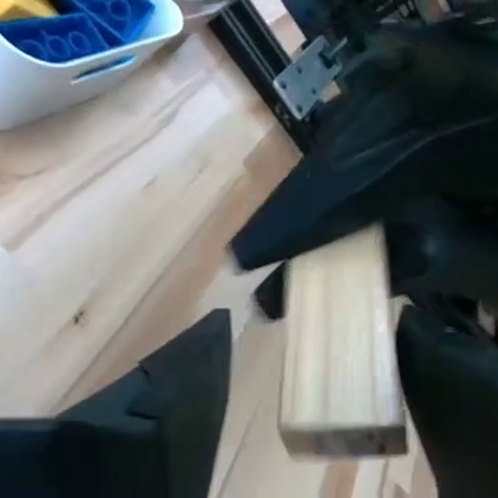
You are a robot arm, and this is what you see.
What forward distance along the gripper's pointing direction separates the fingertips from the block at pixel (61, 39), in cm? ~17.5 centimetres.
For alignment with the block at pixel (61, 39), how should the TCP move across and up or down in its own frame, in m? Left 0.126 metres, then up 0.083 metres.
